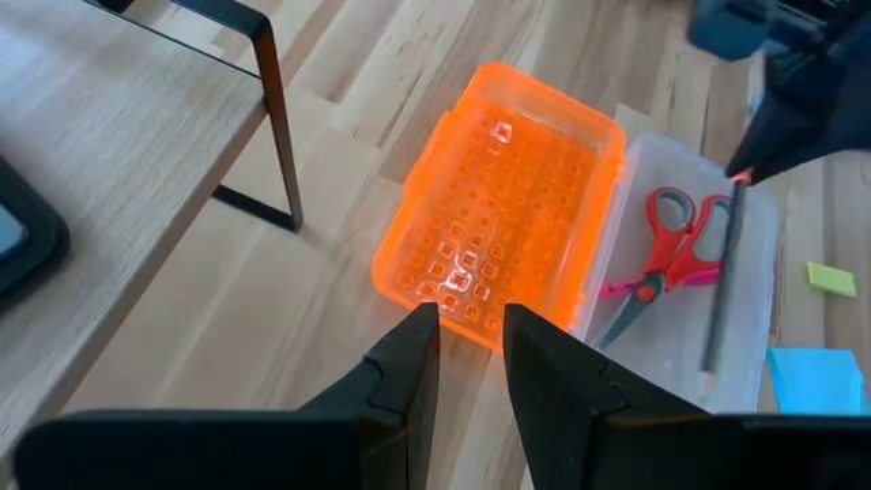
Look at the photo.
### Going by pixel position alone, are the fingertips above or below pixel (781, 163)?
Below

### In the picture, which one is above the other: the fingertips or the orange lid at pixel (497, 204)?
The orange lid at pixel (497, 204)

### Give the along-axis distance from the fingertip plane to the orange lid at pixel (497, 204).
245 mm

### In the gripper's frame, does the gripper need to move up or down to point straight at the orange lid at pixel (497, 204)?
Down

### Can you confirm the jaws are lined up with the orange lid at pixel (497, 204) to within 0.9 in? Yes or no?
No

